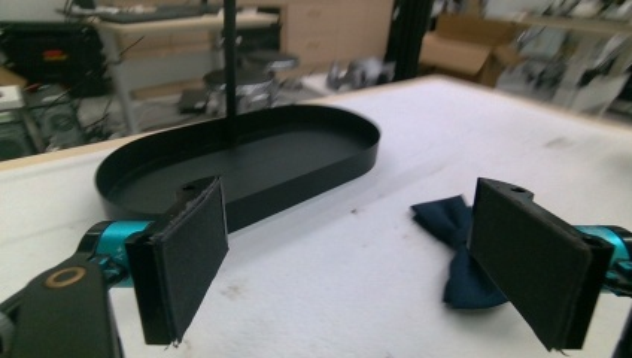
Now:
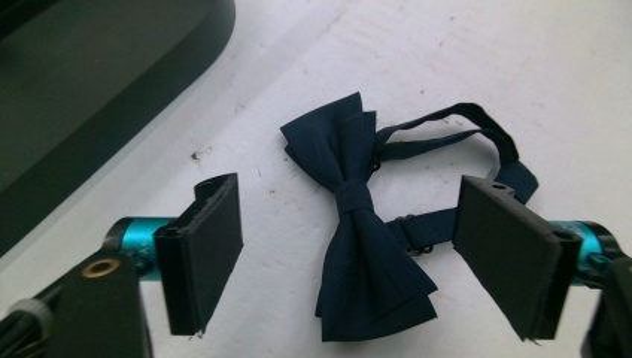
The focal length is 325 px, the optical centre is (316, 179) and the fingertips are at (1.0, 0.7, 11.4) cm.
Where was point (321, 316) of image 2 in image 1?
[446, 301]
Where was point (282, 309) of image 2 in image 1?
[417, 295]
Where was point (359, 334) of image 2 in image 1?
[477, 302]
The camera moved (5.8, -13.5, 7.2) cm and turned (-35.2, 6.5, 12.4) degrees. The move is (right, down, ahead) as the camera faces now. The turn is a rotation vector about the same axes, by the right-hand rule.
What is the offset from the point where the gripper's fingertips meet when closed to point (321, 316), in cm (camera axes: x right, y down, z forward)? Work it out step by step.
In image 1: (446, 301)
Lens distortion: small
Without the rotation = (446, 301) rotated by (35.2, -6.5, -12.4) degrees = (403, 69)
Shift in y = 69 - 316 = -247 px
Pixels from centre = 69 - 179 = -110 px
Depth = (focal length * move down - pixels from centre * move ahead) / shift = (325 * (-13.5) - (-110) * 7.2) / (-247) = (-4387.5 - (-792)) / (-247) = -3595.5 / (-247) = 14.6 cm
Right of the camera = (x - centre x) * depth / focal length = (321 - 316) * 14.6 / 325 = 0.2 cm
Down from the camera = (y - centre y) * depth / focal length = (316 - 179) * 14.6 / 325 = 6.2 cm
From the fingertips = (right, down, depth) - fingertips = (0.2, 6.2, 14.6) - (1.0, 0.7, 11.4) = (-0.8, 5.5, 3.2) cm
Between the fingers? no
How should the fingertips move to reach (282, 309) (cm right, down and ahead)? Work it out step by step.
In image 1: (417, 295)
Lens distortion: small
Without the rotation = (417, 295) rotated by (35.2, -6.5, -12.4) degrees = (376, 70)
Shift in y = 70 - 309 = -239 px
Pixels from centre = 70 - 179 = -109 px
Depth = (focal length * move down - pixels from centre * move ahead) / shift = (325 * (-13.5) - (-109) * 7.2) / (-239) = (-4387.5 - (-784.8)) / (-239) = -3602.7 / (-239) = 15.1 cm
Right of the camera = (x - centre x) * depth / focal length = (282 - 316) * 15.1 / 325 = -1.6 cm
Down from the camera = (y - centre y) * depth / focal length = (309 - 179) * 15.1 / 325 = 6.0 cm
From the fingertips = (right, down, depth) - fingertips = (-1.6, 6.0, 15.1) - (1.0, 0.7, 11.4) = (-2.6, 5.3, 3.7) cm
Between the fingers? no
